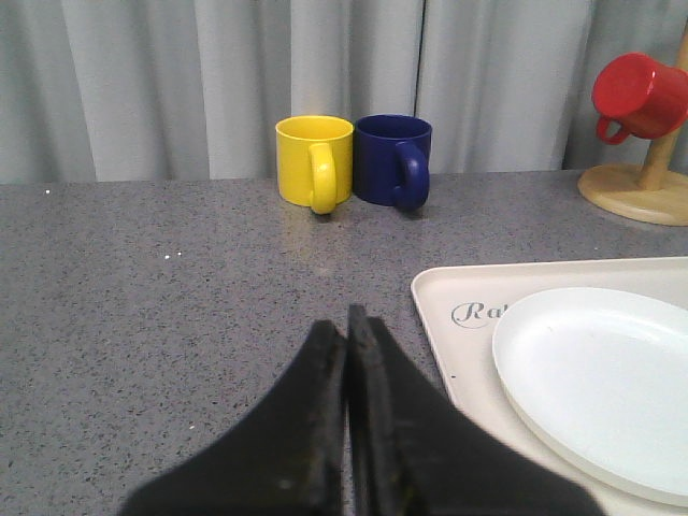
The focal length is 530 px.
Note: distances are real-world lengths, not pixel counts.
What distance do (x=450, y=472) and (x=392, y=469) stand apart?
10 millimetres

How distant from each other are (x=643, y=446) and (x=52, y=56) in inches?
26.67

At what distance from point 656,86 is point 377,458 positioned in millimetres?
536

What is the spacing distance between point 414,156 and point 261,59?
0.223 meters

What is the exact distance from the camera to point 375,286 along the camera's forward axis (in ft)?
1.513

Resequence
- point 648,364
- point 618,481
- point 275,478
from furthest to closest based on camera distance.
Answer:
point 648,364, point 618,481, point 275,478

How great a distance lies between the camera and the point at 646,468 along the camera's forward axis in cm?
30.3

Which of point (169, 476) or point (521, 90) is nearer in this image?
point (169, 476)

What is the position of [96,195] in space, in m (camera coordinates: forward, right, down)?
(0.620, -0.291, -0.045)

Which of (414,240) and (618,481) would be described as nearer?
(618,481)

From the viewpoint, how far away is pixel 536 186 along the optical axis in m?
0.654

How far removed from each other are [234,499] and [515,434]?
1.012ft

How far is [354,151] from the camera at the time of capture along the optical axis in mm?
598

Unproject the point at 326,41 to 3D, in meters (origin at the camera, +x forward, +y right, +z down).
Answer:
(0.591, -0.021, -0.215)

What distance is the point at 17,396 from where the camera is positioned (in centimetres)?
34.9

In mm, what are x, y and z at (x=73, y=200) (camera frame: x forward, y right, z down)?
(608, -311, -38)

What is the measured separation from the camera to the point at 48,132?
2.157ft

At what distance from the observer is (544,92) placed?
2.118 feet

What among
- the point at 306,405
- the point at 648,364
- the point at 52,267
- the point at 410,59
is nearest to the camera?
the point at 306,405

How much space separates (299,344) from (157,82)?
15.61 inches

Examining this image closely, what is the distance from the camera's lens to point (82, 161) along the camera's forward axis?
26.36 inches

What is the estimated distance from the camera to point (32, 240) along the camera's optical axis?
1.728 feet

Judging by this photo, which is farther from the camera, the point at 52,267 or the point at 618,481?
the point at 52,267
